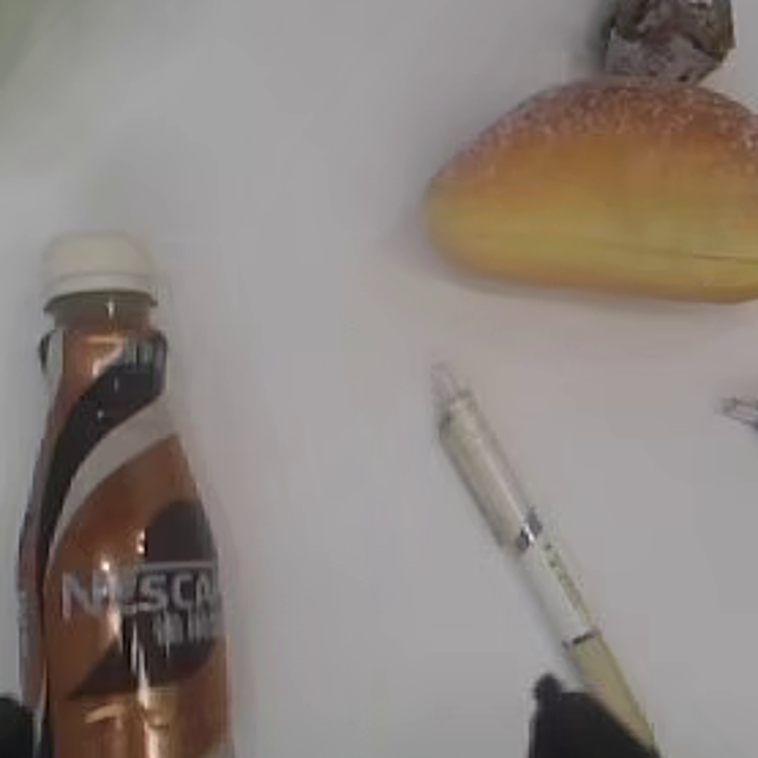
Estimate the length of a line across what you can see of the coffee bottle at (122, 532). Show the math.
True span ~ 5.2 cm
Edges: (21, 541), (209, 525)
Span in the image = sqrt((209 - 21)**2 + (541 - 525)**2) = 189 px
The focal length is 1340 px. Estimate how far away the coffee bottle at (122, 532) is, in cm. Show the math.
Depth = focal length * true span / span in the image = 1340 * 5.2 / 189 = 36.9 cm
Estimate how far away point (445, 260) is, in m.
0.432
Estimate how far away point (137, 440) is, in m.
0.370
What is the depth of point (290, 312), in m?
0.426
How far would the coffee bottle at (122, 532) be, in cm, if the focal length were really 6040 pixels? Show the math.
Depth = focal length * true span / span in the image = 6040 * 5.2 / 189 = 166.2 cm
